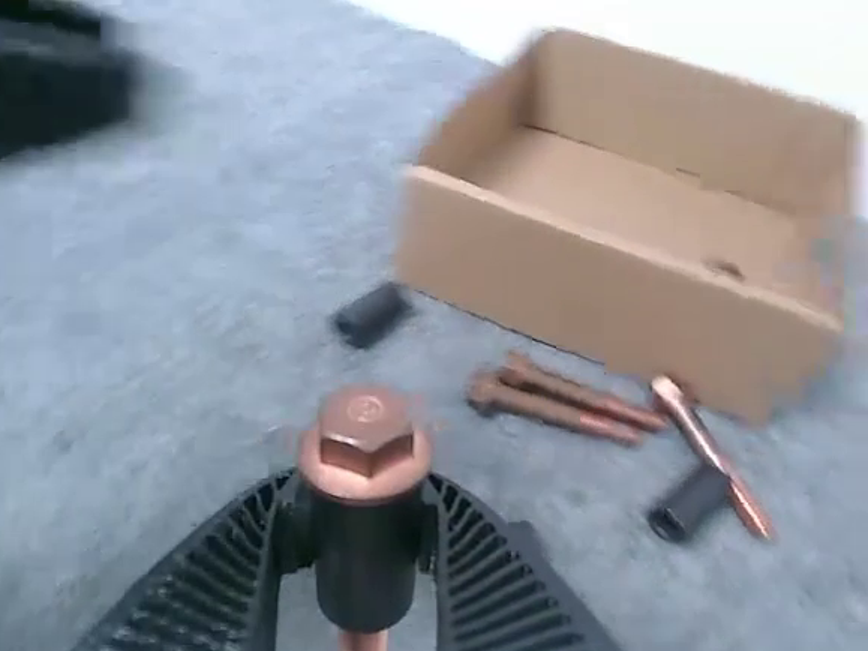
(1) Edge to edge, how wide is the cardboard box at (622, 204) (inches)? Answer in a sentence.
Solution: My estimate is 7.4 inches.
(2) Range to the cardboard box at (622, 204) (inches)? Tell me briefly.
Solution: 15.0 inches, roughly.
